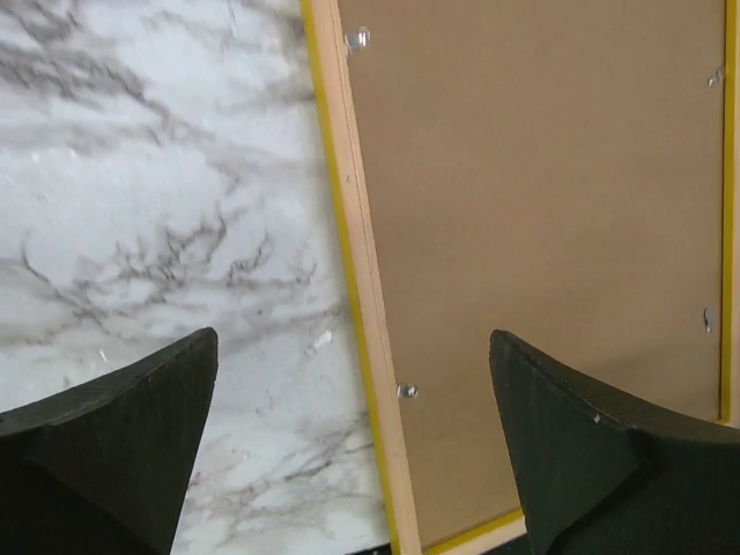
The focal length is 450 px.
Question: Gripper aimed at the yellow strip near (322, 103), within 10 mm?
Answer: no

Question: What distance lies between the small metal clip near (407, 392) and the tips of the gripper (mm)?
Answer: about 155 mm

Question: What is the forward (approach-axis) distance from the jaw tips to the yellow strip near (322, 103) (mm)?
Answer: about 156 mm

